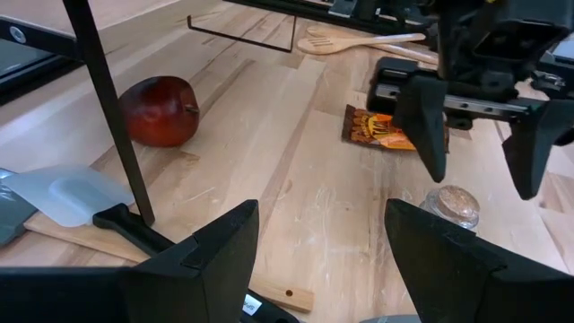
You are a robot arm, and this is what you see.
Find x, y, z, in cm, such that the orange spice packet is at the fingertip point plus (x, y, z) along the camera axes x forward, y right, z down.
(24.9, 10.4, -6.2)
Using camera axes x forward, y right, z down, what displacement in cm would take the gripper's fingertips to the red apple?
(15.0, -12.5, -6.7)
